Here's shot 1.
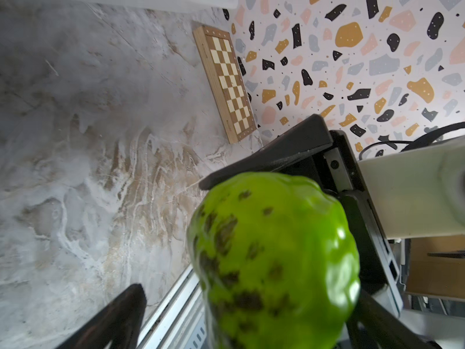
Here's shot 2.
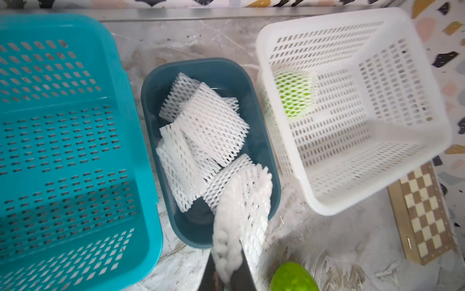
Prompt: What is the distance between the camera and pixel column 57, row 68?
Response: It's 0.203 meters away.

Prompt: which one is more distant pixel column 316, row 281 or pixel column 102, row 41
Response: Pixel column 316, row 281 is the more distant one.

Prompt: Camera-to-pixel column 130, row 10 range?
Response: That's 0.297 meters.

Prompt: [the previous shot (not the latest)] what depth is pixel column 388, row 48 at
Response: Around 0.490 meters.

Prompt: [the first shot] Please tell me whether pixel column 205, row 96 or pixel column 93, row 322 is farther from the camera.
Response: I think pixel column 205, row 96.

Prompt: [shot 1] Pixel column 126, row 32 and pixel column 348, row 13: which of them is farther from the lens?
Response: Looks like pixel column 348, row 13.

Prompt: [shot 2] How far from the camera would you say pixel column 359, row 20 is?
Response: Roughly 0.286 meters from the viewpoint.

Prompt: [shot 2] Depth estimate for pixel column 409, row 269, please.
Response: Depth: 0.381 meters.

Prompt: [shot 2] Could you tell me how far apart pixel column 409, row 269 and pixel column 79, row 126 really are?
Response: Estimated: 0.725 meters.

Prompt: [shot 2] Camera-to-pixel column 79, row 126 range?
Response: Somewhere near 0.245 meters.

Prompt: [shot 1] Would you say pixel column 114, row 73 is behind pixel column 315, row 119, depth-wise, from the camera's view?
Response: yes

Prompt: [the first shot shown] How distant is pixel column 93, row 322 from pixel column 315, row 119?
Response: 0.134 meters

